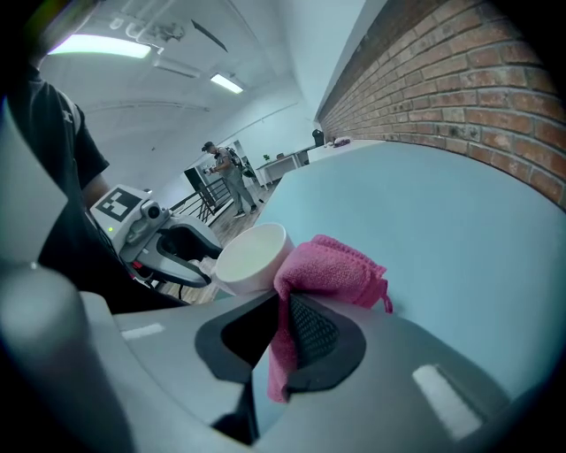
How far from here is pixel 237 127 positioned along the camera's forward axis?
3.642m

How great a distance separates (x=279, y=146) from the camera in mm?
3813

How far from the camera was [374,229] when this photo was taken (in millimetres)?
202

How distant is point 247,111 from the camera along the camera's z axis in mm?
3343

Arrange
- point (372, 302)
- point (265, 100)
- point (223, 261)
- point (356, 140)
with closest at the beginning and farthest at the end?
point (372, 302) < point (223, 261) < point (356, 140) < point (265, 100)

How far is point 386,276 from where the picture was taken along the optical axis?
0.134 meters

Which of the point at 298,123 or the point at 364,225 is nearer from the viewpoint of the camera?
the point at 364,225

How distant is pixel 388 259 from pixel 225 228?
10.505 ft

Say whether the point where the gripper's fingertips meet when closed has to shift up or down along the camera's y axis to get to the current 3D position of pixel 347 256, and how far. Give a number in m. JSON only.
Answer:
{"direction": "up", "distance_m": 0.028}

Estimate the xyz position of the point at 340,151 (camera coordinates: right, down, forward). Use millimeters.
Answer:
(430, -575, 936)

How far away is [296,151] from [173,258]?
13.555 ft

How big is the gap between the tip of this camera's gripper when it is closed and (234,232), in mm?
2689

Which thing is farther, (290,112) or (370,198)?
(290,112)

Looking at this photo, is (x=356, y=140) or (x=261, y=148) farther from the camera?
(x=261, y=148)

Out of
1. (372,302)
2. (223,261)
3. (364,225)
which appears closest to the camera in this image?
(372,302)

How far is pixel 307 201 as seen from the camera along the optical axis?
403mm

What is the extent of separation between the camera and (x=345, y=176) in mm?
450

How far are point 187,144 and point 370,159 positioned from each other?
5045mm

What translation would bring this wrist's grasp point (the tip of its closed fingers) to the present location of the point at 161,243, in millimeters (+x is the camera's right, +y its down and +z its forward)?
(-157, -28, 32)

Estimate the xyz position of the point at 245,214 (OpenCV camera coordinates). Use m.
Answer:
(-0.966, -0.246, 3.154)

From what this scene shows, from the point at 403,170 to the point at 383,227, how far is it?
29.3 cm

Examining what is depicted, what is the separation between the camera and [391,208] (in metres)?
0.222

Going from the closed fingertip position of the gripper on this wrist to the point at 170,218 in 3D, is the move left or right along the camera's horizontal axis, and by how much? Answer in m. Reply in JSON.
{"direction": "left", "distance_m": 0.168}

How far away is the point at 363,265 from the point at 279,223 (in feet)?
0.903

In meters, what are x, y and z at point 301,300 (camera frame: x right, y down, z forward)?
(0.011, 0.052, 0.085)

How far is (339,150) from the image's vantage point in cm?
98.1

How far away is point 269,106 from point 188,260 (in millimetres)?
4712
